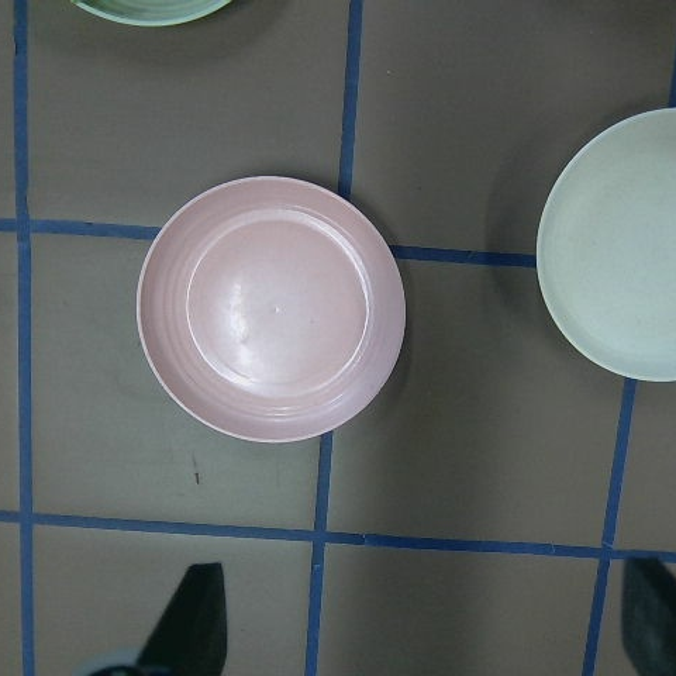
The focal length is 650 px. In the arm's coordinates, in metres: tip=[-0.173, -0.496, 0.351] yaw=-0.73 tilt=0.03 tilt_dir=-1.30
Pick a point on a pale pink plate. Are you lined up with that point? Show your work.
Pale pink plate: at (272, 302)
Spot straight below the gripper: (377, 357)
Error right in the picture ≈ -0.080 m
Error up in the picture ≈ 0.043 m
Picture right, in the arm's axes = (cos(yaw), sin(yaw)) = (cos(-0.73), sin(-0.73)) = (0.745, -0.667)
Picture up, in the arm's axes = (-sin(yaw), cos(yaw)) = (0.667, 0.745)
Move = error right × picture right + error up × picture up = -0.080 × (0.745, -0.667) + 0.043 × (0.667, 0.745) = (-0.031, 0.085) m
New position = tip + move = (-0.173, -0.496) + (-0.031, 0.085) = (-0.204, -0.411) m
Distance to move = √((-0.031)² + 0.085²) = 0.090 m
Lined up (within 0.02 m)? 0.090 ≥ 0.02, so no
